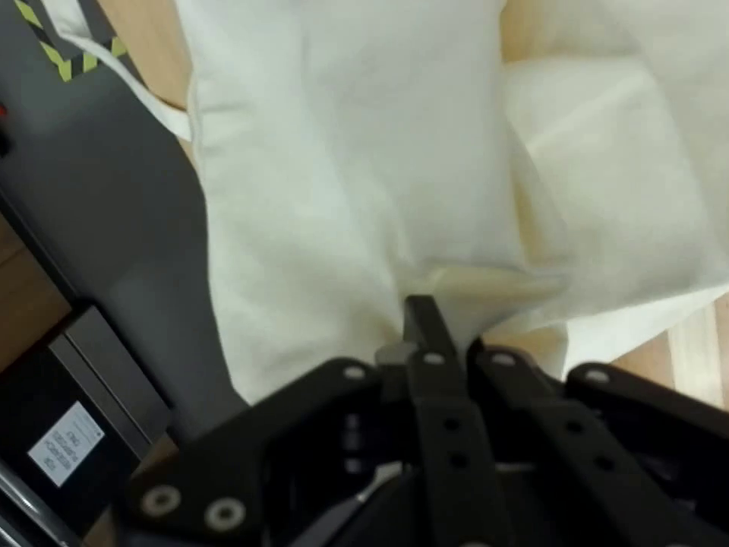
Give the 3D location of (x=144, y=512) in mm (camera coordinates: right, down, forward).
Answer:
(-32, 34, 79)

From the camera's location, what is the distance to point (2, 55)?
187.2cm

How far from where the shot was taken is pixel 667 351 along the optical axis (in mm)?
393

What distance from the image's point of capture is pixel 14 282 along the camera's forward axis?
2.337 metres

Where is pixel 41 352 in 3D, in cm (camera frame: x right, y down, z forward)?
(-140.9, 34.3, 236.6)

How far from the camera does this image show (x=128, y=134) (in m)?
1.899

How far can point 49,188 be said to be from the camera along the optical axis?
7.315ft

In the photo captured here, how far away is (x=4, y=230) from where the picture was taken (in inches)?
91.16

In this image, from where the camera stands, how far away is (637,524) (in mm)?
74

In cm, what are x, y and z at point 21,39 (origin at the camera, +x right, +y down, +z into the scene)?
(-114.1, -78.0, 180.3)

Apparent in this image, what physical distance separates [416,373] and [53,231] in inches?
105.76

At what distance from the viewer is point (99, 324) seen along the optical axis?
2.646 m

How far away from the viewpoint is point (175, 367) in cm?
276.6

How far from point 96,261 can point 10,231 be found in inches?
14.62

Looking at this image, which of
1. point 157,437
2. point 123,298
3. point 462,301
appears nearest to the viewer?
point 462,301

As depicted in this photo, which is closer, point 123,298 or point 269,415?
point 269,415

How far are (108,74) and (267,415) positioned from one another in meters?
1.973

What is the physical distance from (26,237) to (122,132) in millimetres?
934

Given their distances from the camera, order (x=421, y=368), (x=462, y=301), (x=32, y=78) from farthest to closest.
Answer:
(x=32, y=78), (x=462, y=301), (x=421, y=368)

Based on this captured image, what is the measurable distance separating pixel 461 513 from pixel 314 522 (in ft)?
0.149

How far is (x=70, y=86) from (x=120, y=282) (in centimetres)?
93.0

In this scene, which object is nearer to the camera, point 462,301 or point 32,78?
point 462,301

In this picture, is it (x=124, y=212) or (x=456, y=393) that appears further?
(x=124, y=212)
